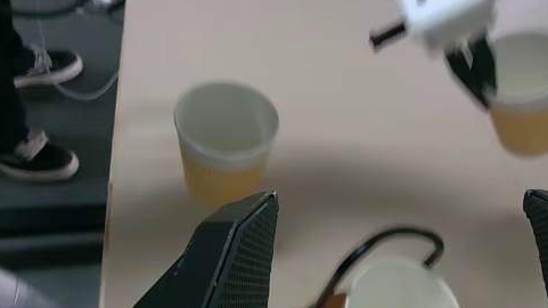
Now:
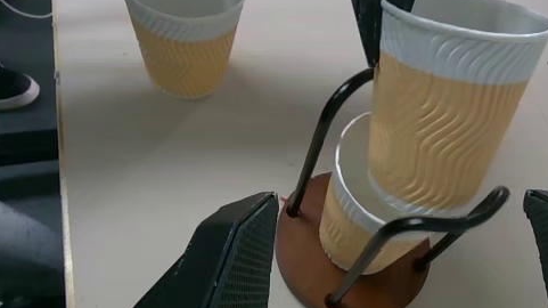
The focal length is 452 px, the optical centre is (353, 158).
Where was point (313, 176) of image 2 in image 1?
[324, 295]
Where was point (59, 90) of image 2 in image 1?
[109, 201]
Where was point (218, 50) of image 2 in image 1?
[250, 179]
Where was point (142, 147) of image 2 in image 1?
[174, 259]
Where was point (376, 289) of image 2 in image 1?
out of view
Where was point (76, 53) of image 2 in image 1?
[128, 168]
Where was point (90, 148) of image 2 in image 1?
[128, 257]
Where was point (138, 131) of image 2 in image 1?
[172, 243]
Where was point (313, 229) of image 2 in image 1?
out of view
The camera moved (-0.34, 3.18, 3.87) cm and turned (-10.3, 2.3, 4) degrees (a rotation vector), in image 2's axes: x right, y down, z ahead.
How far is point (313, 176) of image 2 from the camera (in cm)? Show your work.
In image 1: (324, 295)
Lens distortion: small
Without the rotation = (324, 295) rotated by (10.3, -2.3, -4) degrees = (314, 213)
Disparity in y = 213 - 176 = 37 px
Pixels from centre = 213 - 158 = 55 px
Depth = (focal length * move down - pixels from centre * move ahead) / disparity = (452 * 3.18 - 55 * 3.87) / 37 = (1437.36 - 212.85) / 37 = 1224.51 / 37 = 33.1 cm
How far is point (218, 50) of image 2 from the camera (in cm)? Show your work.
In image 1: (250, 179)
Lens distortion: small
Without the rotation = (250, 179) rotated by (10.3, -2.3, -4) degrees = (229, 105)
Disparity in y = 105 - 50 = 55 px
Pixels from centre = 105 - 158 = -53 px
Depth = (focal length * move down - pixels from centre * move ahead) / disparity = (452 * 3.18 - (-53) * 3.87) / 55 = (1437.36 - (-205.11)) / 55 = 1642.47 / 55 = 29.9 cm
